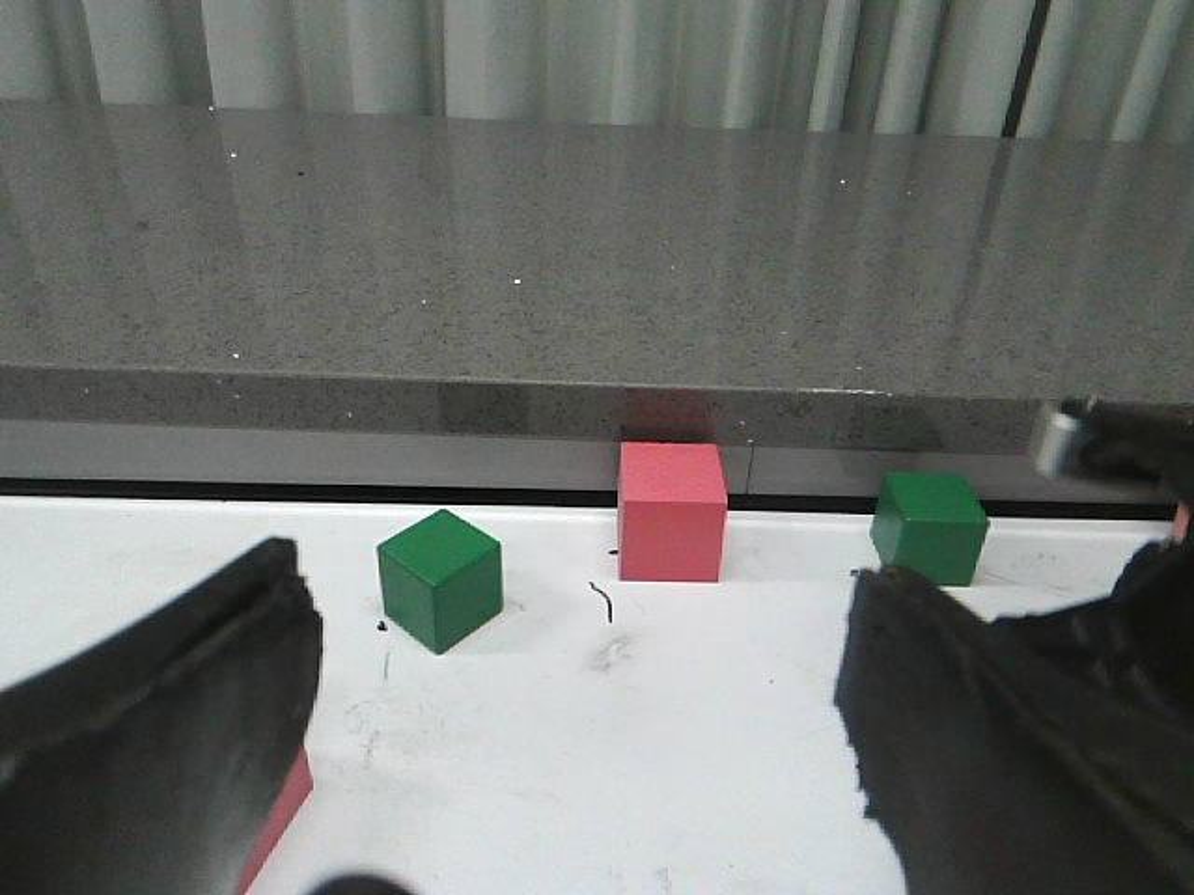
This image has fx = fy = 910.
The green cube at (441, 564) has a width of 2.9 inches.
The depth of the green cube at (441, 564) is 18.6 inches.
